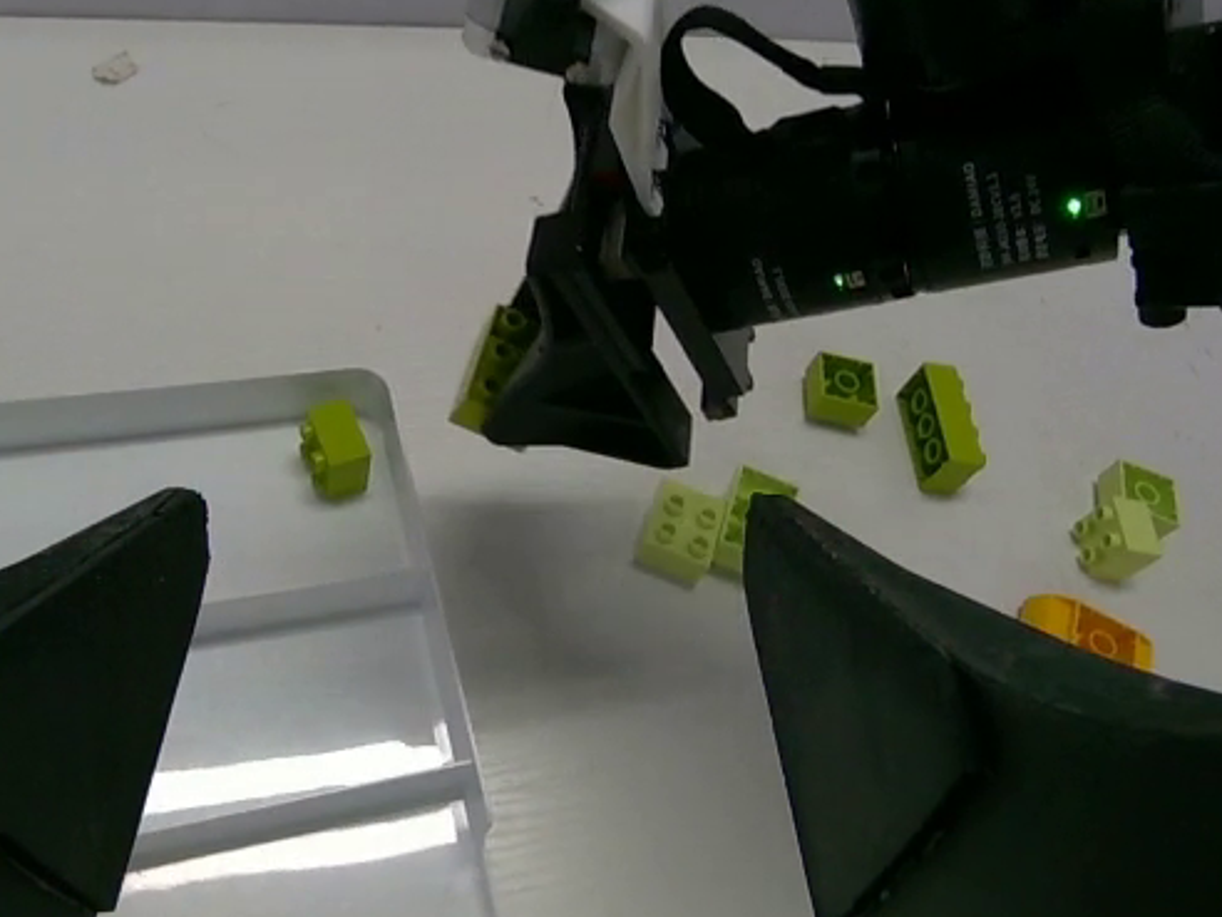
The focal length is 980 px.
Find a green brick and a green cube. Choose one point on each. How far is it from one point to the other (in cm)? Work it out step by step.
Green brick: pixel (935, 413), depth ≈ 51.3 cm
Green cube: pixel (681, 525), depth ≈ 45.3 cm
Gap in the image plane ≈ 15.4 cm
Depth gap = 51.3 − 45.3 = 6.0 cm
Total distance = √(gap in the image plane² + depth gap²) = √(15.4² + 6.0²) = 16.5 cm
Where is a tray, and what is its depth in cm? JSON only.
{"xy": [311, 856], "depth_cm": 36.1}
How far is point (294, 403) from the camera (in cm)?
45.9
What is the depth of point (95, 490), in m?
0.428
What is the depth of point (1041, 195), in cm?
23.8
